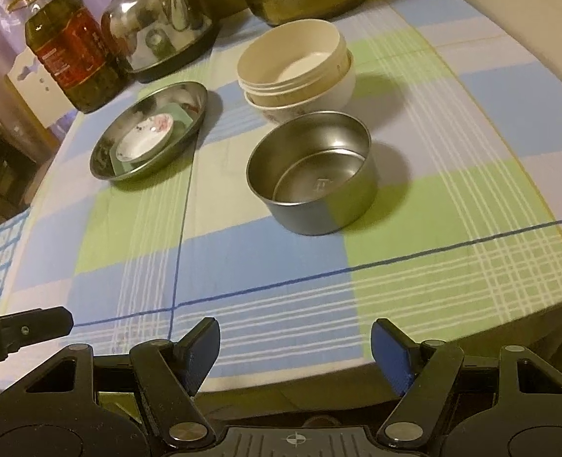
**Could you estimate how far the spot at pixel (466, 363) is from the camera? No need to be exact.**
80 millimeters

**Is the gap between the camera and the spot at pixel (249, 274) smaller than 800 millimeters?**
Yes

**Measure the spot at pixel (270, 358) to the spot at pixel (249, 274), straight line. No need to be exact.**
82 millimeters

